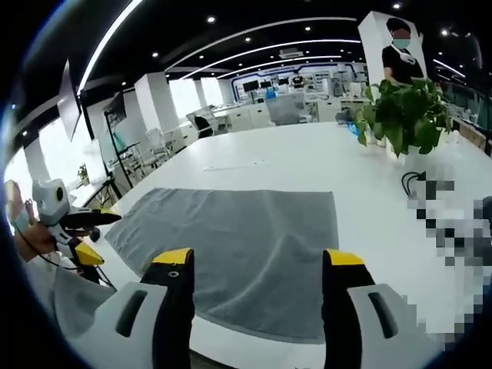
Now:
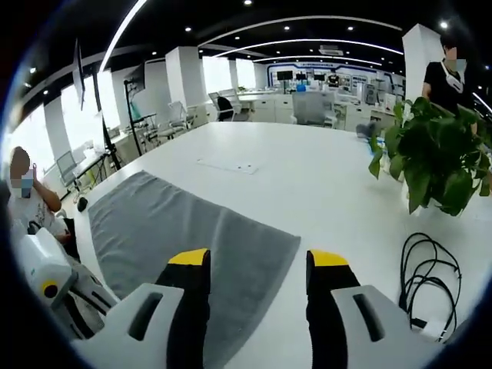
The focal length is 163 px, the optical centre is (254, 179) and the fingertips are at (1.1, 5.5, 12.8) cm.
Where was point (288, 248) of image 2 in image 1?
[327, 201]
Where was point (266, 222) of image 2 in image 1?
[300, 190]
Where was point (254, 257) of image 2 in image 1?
[307, 212]
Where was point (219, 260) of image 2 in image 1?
[283, 223]
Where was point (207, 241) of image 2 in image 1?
[264, 215]
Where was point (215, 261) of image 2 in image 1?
[280, 225]
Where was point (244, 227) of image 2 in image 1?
[287, 197]
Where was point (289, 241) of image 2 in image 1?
[325, 197]
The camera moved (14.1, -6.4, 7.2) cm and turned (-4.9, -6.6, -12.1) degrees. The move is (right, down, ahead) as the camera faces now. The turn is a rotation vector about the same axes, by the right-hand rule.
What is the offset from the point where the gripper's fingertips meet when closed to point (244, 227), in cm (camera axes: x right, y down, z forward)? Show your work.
Same point in image 1: (287, 197)
Lens distortion: small
Corrected for the turn = (287, 197) rotated by (4.9, 6.6, 12.1) degrees = (303, 192)
Parallax in x = 303 - 244 = 59 px
Pixels from centre = 303 - 254 = 49 px
Depth = (focal length × move right - pixels from centre × move ahead) / parallax = (163 × 14.1 - 49 × 7.2) / 59 = (2298.3 - 352.8) / 59 = 1945.5 / 59 = 33.0 cm
Right of the camera ≈ -2.2 cm
Down from the camera ≈ 10.1 cm
From the fingertips = (right, down, depth) - fingertips = (-2.2, 10.1, 33.0) - (1.1, 5.5, 12.8) = (-3.3, 4.6, 20.2) cm
Between the fingers? no
